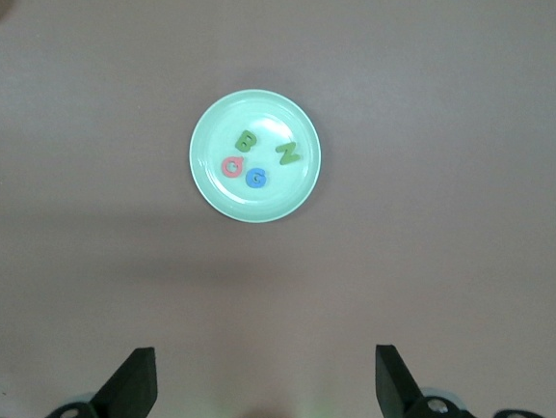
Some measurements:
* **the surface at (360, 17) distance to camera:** 0.555 meters
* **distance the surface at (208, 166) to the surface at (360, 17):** 0.320 meters
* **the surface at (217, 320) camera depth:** 0.637 meters
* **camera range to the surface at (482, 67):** 0.562 meters
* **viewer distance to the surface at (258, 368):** 0.651 meters
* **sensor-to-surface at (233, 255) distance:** 0.618 meters
